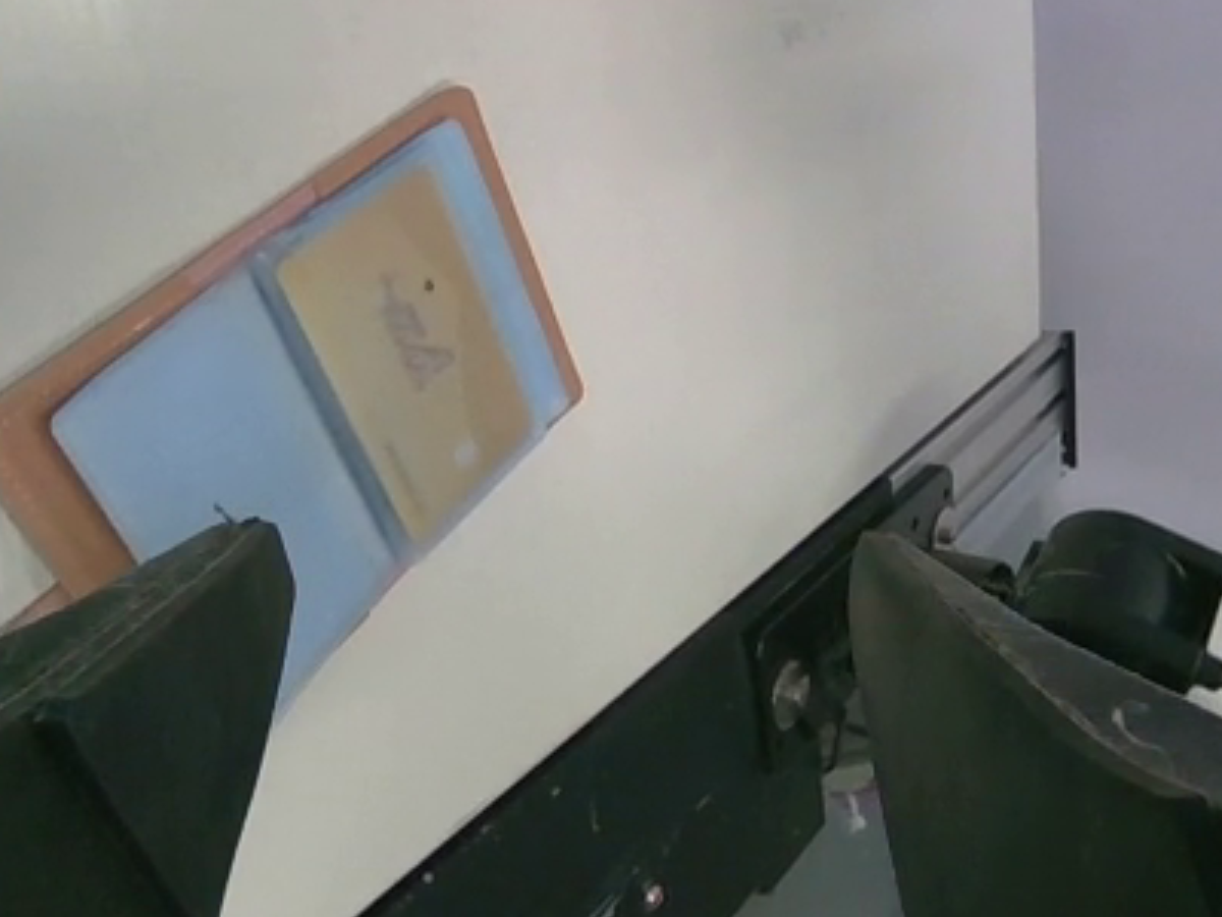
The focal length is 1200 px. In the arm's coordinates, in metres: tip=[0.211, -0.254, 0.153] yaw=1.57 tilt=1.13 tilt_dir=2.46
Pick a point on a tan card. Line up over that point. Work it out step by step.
Tan card: pixel (413, 346)
Spot straight below the gripper: (12, 443)
Error right in the picture ≈ 0.106 m
Error up in the picture ≈ 0.014 m
Picture right, in the arm's axes = (cos(yaw), sin(yaw)) = (cos(1.57), sin(1.57)) = (0.001, 1.000)
Picture up, in the arm's axes = (-sin(yaw), cos(yaw)) = (-1.000, 0.001)
Move = error right × picture right + error up × picture up = 0.106 × (0.001, 1.000) + 0.014 × (-1.000, 0.001) = (-0.014, 0.106) m
Target = tip + move = (0.211, -0.254) + (-0.014, 0.106) = (0.197, -0.148) m
Distance to move = √((-0.014)² + 0.106²) = 0.107 m
Lined up before moving (within 0.02 m)? 0.107 ≥ 0.02, so no
